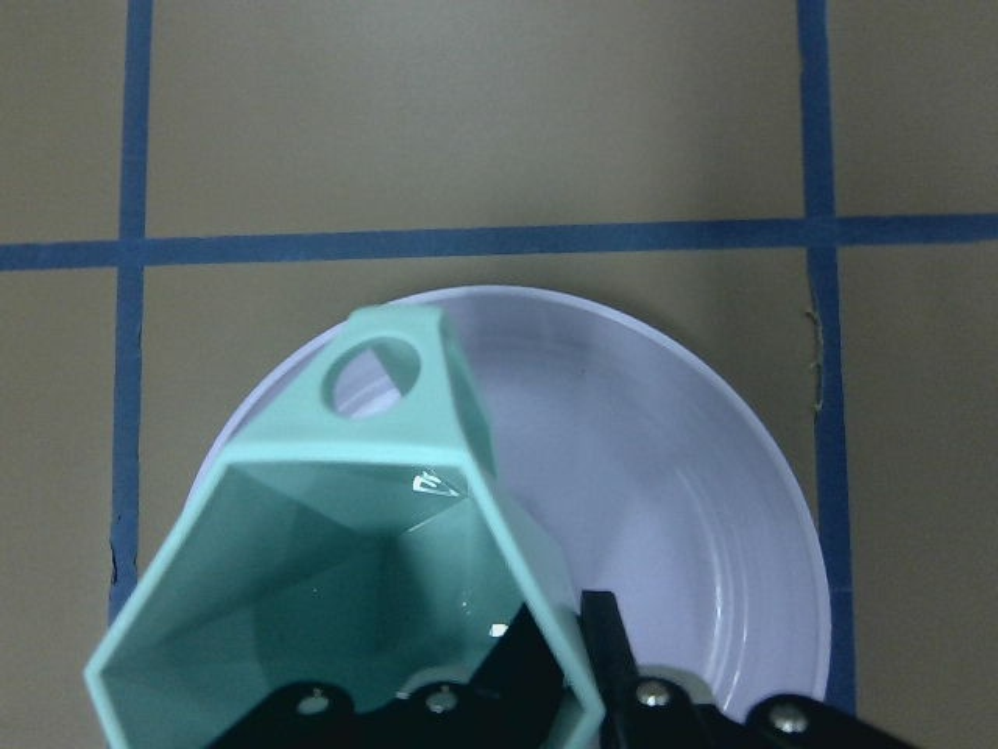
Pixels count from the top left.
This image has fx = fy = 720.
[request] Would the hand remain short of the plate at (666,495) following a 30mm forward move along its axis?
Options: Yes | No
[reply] Yes
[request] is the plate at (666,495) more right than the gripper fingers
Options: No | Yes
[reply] Yes
